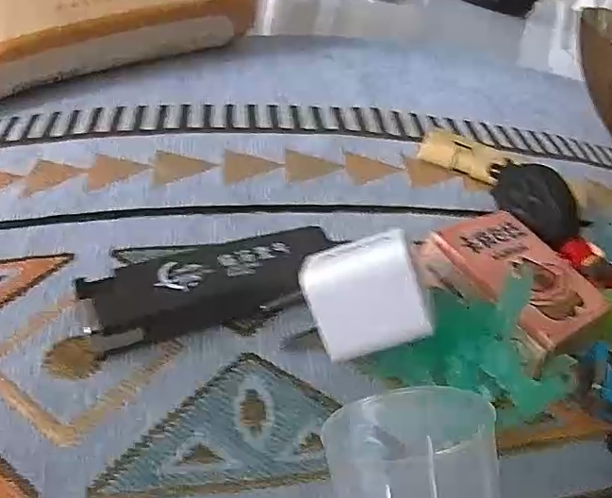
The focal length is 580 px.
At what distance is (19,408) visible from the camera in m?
0.138

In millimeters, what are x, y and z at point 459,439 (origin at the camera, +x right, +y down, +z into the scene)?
(29, 36, 104)

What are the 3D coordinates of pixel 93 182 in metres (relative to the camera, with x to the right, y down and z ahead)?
(-0.083, -0.029, 0.217)

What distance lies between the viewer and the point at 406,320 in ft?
0.468

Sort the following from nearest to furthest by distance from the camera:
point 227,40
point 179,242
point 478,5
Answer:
1. point 179,242
2. point 227,40
3. point 478,5

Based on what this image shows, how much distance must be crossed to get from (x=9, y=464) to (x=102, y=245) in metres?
0.084

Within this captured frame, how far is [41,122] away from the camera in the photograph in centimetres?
25.1

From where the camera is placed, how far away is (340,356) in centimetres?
14.9

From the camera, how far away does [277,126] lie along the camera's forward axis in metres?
0.267

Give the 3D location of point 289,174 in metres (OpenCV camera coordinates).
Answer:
(-0.007, -0.030, 0.236)

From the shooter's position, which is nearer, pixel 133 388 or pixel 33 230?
pixel 133 388

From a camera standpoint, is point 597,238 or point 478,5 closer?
point 597,238

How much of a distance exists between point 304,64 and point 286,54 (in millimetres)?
18

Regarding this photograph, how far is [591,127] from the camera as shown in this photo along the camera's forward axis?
34.9 cm

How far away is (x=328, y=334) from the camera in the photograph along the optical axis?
0.147 meters

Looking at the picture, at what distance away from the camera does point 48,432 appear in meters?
0.134

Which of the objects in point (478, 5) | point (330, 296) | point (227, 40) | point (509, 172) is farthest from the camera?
point (478, 5)

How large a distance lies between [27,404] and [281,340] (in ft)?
0.246

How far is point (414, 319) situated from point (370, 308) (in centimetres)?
1.1

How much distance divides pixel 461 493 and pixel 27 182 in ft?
0.646

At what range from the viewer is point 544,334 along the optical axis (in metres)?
0.159

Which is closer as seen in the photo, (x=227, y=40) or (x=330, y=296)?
(x=330, y=296)

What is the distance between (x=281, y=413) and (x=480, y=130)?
0.213m
